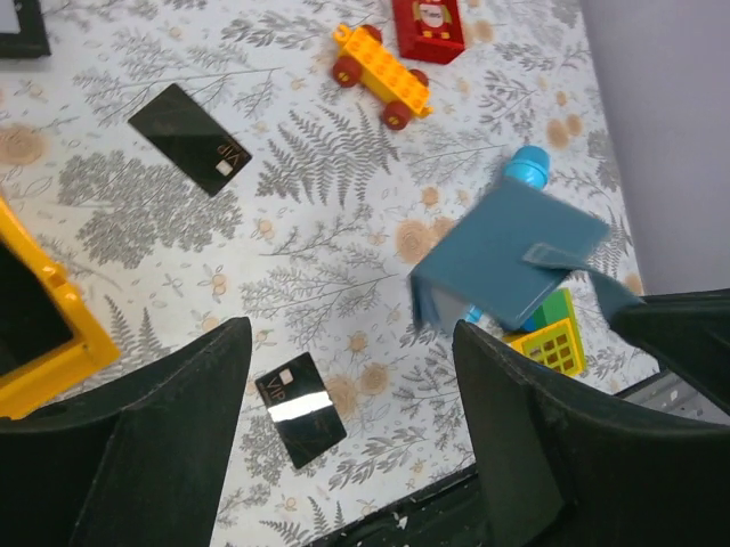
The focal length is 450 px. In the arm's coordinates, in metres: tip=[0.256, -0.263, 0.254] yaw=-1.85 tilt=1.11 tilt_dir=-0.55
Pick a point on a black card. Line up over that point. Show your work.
Black card: pixel (171, 122)
Where the gripper would land: (209, 341)
Gap right in the image ≈ -0.043 m
Gap up in the image ≈ 0.174 m
Image right, in the arm's axes = (cos(yaw), sin(yaw)) = (cos(-1.85), sin(-1.85)) = (-0.276, -0.961)
Image up, in the arm's axes = (-sin(yaw), cos(yaw)) = (0.961, -0.276)
Move = gap right × image right + gap up × image up = -0.043 × (-0.276, -0.961) + 0.174 × (0.961, -0.276) = (0.179, -0.007) m
New position = tip + move = (0.256, -0.263) + (0.179, -0.007) = (0.435, -0.270) m
Distance to move = √(0.179² + (-0.007)²) = 0.179 m
Lined up already (within 0.02 m)? 0.179 ≥ 0.02, so no
